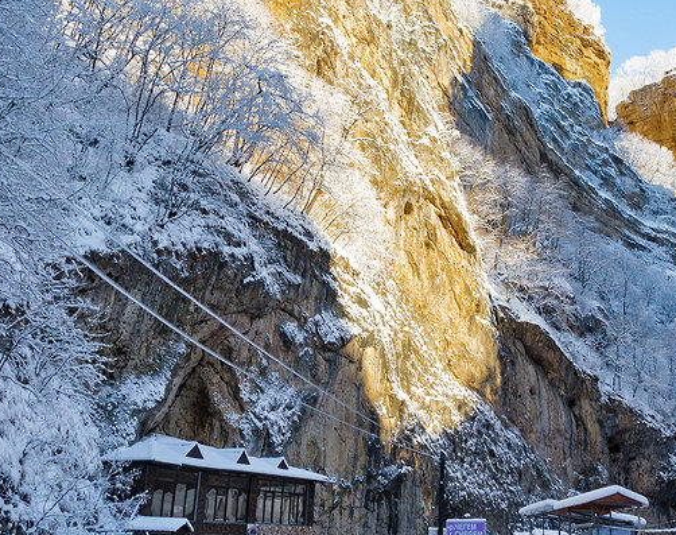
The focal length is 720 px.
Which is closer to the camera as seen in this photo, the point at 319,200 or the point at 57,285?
the point at 57,285

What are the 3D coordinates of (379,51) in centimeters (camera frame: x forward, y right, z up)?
(5463, 333, 1664)

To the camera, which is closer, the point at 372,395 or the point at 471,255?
the point at 372,395

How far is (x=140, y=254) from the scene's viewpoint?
100ft

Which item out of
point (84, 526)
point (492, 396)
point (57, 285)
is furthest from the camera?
point (492, 396)

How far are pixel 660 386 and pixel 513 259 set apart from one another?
64.4 feet

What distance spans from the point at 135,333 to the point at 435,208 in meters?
29.2

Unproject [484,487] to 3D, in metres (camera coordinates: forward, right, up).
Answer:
(46.94, 9.78, -14.42)

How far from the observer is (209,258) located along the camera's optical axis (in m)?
34.0

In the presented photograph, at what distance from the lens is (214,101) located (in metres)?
36.4

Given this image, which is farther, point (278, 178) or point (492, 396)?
point (492, 396)

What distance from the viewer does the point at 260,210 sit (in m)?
38.6

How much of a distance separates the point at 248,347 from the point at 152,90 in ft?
41.9

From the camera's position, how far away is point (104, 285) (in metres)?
29.0

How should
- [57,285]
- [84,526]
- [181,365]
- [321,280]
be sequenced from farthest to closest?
[321,280] → [181,365] → [84,526] → [57,285]

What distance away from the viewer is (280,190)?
4303cm

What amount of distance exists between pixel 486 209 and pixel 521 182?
21.0ft

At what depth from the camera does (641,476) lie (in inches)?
2393

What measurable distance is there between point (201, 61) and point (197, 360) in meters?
14.8

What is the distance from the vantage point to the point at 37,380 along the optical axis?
19.1 m

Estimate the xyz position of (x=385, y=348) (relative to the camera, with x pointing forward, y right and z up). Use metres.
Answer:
(43.34, 3.06, -4.80)

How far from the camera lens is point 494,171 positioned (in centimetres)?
7345

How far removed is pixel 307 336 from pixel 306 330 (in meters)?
0.30
